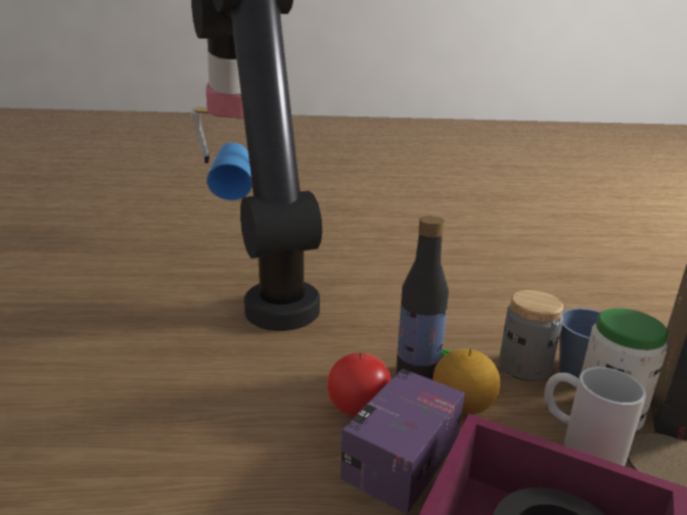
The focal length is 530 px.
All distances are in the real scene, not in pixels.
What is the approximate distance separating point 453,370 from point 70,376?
50.7 centimetres

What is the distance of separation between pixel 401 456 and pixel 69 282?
0.742m

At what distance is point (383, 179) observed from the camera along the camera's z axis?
169.2 cm

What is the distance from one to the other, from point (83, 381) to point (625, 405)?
65.8cm

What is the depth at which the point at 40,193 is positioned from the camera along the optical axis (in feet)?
4.813

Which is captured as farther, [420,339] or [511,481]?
[420,339]

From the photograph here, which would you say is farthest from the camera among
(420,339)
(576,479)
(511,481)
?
(420,339)

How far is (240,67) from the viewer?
0.780 m

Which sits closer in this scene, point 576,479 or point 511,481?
point 576,479

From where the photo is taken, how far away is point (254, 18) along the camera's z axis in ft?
2.485

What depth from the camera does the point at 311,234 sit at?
2.651 ft

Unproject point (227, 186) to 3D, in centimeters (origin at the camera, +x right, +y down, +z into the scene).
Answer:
(-23.9, -14.7, 110.9)

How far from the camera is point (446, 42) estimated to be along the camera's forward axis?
2.717 metres

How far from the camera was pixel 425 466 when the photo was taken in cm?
54.1

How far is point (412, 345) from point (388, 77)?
234.8cm

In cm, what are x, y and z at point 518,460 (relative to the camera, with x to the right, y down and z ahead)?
(17.6, 20.4, 53.2)

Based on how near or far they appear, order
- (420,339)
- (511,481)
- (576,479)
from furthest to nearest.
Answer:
1. (420,339)
2. (511,481)
3. (576,479)

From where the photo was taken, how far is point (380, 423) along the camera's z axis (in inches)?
21.67

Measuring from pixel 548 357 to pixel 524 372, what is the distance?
0.038 metres

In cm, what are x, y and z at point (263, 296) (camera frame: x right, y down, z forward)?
(-12.8, 6.3, 85.6)

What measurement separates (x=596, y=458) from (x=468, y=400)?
159 millimetres

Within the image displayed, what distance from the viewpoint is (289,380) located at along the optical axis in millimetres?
725
